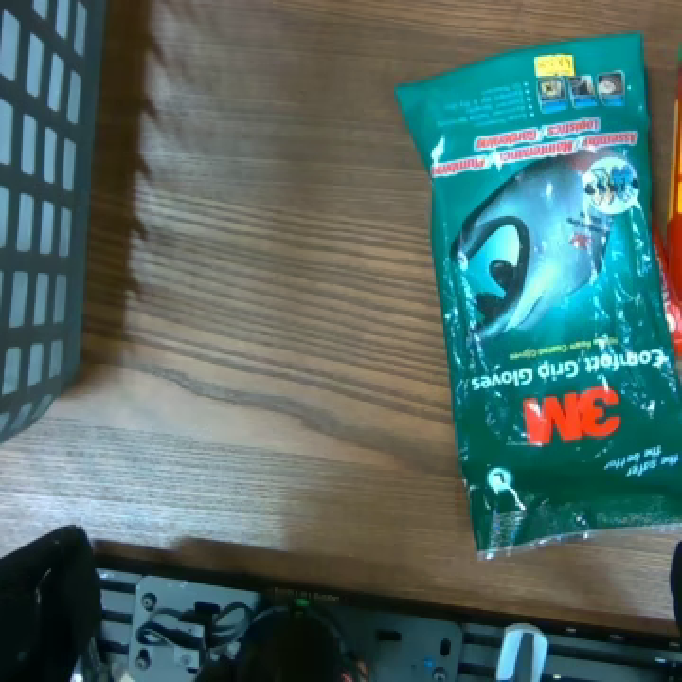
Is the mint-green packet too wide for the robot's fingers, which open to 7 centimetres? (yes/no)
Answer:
Yes
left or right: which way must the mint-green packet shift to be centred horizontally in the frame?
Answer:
Left
